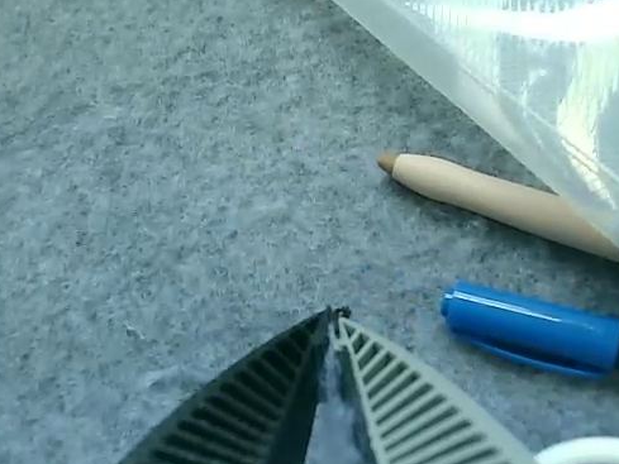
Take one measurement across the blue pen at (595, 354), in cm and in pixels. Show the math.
Physical size ~ 1.5 cm
Opposite edges: (590, 376), (604, 317)
Size in the image = sqrt((604 - 590)**2 + (376 - 317)**2) = 61 px
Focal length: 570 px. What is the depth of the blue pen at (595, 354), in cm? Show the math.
Distance = focal length * physical size / size in the image = 570 * 1.5 / 61 = 14.0 cm
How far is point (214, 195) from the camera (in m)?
0.176
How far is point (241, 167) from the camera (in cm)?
17.6
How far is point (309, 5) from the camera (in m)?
0.184
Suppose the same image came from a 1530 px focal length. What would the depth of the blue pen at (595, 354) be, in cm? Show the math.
Distance = focal length * physical size / size in the image = 1530 * 1.5 / 61 = 37.6 cm
